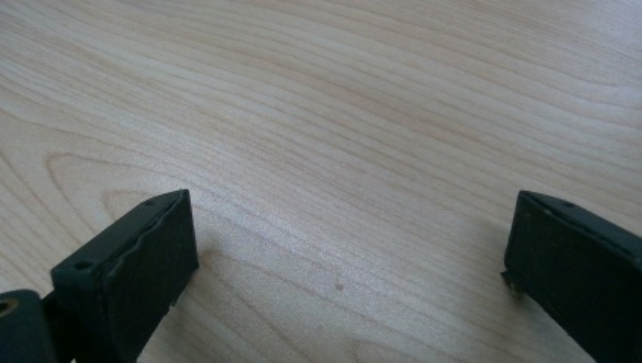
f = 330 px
What's the distance from my viewpoint to the point at (299, 282)? -> Approximately 3.7 in.
How far is the point at (461, 121) from where the picture was taken? -> Approximately 4.6 in.
Of the point at (421, 179) and the point at (568, 26), which lies nearer to the camera? -> The point at (421, 179).
Quick one: depth of the point at (482, 268)? -> Approximately 3.7 in.
